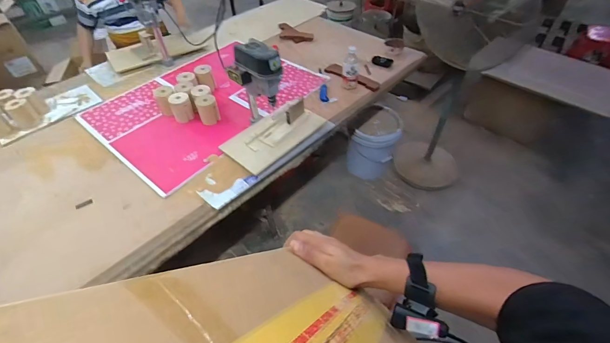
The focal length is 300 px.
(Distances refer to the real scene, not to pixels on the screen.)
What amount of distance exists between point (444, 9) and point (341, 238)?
3.403 ft

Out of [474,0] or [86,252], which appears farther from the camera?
[474,0]

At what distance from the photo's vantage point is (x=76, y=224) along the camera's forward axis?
926 mm

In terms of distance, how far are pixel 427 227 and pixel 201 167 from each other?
124.2 centimetres

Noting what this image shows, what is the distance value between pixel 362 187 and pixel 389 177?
0.679ft

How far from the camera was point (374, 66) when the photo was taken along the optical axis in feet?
4.876

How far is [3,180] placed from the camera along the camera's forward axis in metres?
1.067

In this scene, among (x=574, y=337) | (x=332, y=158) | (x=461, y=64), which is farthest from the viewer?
(x=332, y=158)

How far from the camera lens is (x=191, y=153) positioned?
1.122 m

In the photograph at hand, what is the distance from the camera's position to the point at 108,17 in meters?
1.709

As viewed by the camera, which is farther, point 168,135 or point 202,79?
point 202,79

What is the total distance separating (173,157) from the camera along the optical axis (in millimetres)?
1110

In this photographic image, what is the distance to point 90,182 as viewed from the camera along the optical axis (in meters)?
1.031

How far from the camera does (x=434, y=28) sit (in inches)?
53.75

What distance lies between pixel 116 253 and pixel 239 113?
2.323ft

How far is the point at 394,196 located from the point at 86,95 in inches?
63.62

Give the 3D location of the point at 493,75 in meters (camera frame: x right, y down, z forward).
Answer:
(1.092, -0.559, 1.733)

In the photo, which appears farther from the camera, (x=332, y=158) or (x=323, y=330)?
(x=332, y=158)

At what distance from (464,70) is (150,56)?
1.601 meters

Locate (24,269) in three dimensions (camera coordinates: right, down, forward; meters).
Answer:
(-0.764, 0.268, 0.817)

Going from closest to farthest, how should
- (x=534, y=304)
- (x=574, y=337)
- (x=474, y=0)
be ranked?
(x=574, y=337) → (x=534, y=304) → (x=474, y=0)

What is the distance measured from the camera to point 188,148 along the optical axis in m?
1.151

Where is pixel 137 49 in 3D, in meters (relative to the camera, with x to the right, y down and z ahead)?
(-0.879, -0.642, 1.575)
